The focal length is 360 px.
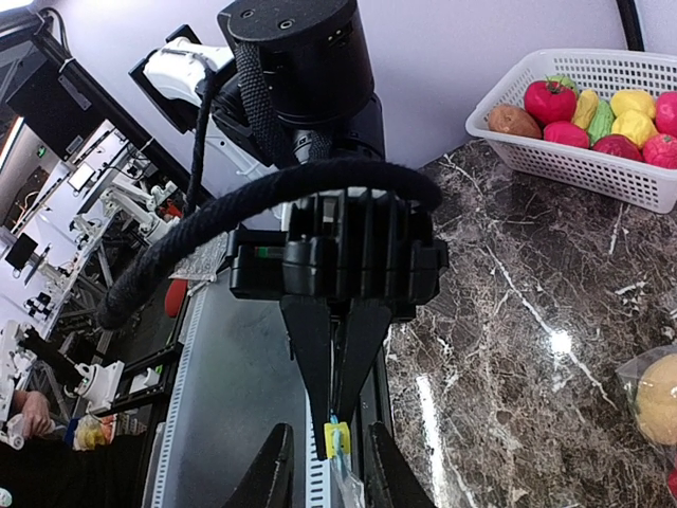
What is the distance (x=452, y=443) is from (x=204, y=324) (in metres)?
0.621

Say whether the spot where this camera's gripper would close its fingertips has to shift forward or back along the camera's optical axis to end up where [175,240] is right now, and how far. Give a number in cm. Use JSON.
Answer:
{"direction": "back", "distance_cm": 2.6}

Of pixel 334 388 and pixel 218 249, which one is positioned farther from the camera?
pixel 218 249

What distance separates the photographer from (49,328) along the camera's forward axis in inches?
96.89

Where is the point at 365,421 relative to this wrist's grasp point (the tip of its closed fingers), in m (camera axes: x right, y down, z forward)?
(0.045, 0.155, 0.323)

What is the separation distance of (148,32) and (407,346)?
678 mm

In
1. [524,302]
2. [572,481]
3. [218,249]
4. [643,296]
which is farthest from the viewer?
[218,249]

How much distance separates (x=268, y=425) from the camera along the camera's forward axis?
19.60 inches

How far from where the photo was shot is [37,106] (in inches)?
24.09

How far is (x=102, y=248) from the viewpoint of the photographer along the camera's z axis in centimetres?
329.4

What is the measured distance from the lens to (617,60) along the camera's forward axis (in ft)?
1.250

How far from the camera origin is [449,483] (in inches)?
12.14

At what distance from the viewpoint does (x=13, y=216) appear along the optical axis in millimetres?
3125

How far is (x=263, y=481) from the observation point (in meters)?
0.065

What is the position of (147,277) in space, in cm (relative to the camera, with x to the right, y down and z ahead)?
(-3.7, 0.5, 6.8)

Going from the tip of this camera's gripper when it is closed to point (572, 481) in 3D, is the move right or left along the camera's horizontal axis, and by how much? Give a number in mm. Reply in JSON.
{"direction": "right", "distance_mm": 224}

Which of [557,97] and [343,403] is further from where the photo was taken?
[557,97]

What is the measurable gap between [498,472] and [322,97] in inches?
14.08

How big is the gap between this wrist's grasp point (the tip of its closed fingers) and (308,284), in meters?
0.049

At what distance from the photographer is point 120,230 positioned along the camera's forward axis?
11.428 ft

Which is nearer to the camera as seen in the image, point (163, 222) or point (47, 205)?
point (163, 222)

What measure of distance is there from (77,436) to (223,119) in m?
1.288

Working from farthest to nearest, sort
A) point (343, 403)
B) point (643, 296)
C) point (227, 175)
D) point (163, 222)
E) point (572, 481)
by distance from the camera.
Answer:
point (163, 222)
point (227, 175)
point (643, 296)
point (572, 481)
point (343, 403)

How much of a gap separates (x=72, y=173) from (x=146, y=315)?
6.411 ft

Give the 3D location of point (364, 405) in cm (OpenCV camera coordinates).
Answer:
(4.5, 19.2, 43.3)

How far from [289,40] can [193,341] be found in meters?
0.777

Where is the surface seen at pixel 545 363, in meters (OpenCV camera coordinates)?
(0.230, 0.115, 0.327)
